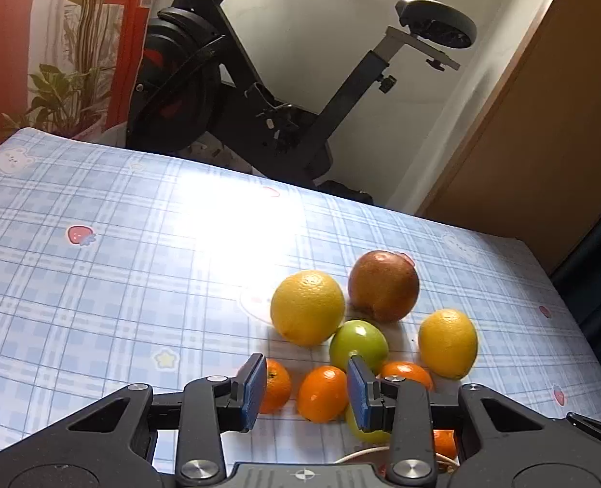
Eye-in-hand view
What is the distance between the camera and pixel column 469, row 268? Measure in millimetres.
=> It's about 472 millimetres away.
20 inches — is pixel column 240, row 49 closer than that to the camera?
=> no
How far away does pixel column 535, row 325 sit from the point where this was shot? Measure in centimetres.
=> Maybe 43.2 centimetres.
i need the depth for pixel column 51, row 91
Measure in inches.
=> 25.6 inches.
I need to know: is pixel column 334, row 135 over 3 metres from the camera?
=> no
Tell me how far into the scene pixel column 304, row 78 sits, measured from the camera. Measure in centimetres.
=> That's 125.6 centimetres.
